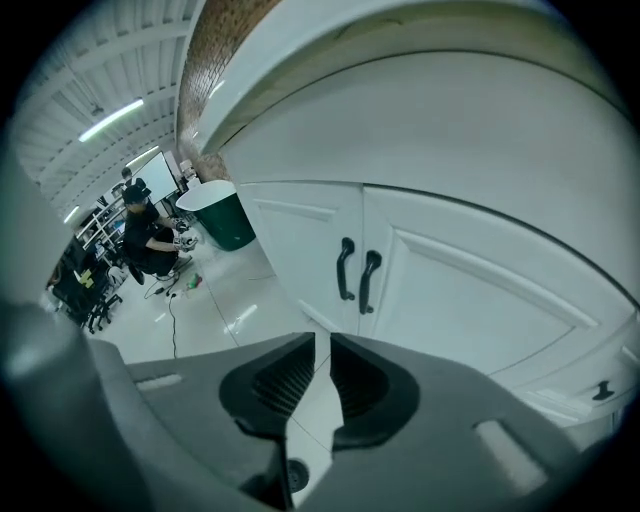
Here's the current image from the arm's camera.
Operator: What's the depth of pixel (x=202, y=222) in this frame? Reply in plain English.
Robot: Along the camera's viewing axis, pixel (x=202, y=222) is 112 centimetres out.
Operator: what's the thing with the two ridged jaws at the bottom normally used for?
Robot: it's a gripper, used for grabbing and holding objects.
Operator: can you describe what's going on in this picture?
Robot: it's a wide fisheye view from a gripper facing a white cabinet with a pair of doors and a counter above. off to the left there's a room with a shiny tiled floor, a big green tub, and a person in dark clothes and a cap sitting down. another person, some shelves and a white board are further back under strip lights.
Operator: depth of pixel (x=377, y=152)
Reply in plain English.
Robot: From the lens, pixel (x=377, y=152) is about 9 centimetres away.
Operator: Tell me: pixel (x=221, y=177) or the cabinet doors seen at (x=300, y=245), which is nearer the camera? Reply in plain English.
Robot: For pixel (x=221, y=177) versus the cabinet doors seen at (x=300, y=245), closer to the camera is the cabinet doors seen at (x=300, y=245).
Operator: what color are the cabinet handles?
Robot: black
